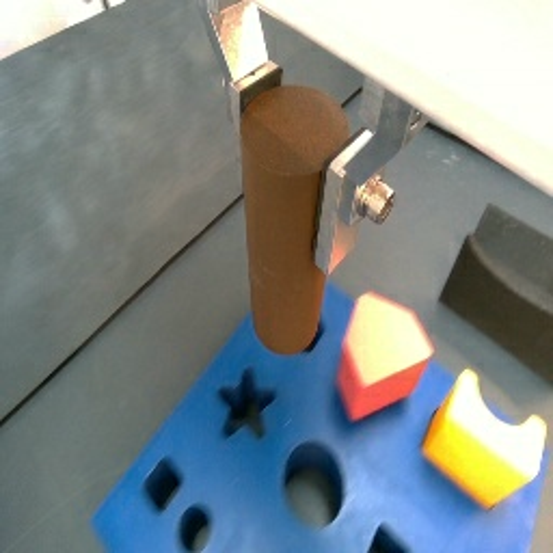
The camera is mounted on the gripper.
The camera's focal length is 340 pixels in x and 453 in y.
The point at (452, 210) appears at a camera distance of 43 centimetres.
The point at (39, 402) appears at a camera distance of 32 centimetres.
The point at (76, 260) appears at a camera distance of 34 centimetres.
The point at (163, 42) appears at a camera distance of 39 centimetres.
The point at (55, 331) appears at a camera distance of 33 centimetres.
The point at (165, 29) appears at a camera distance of 39 centimetres.
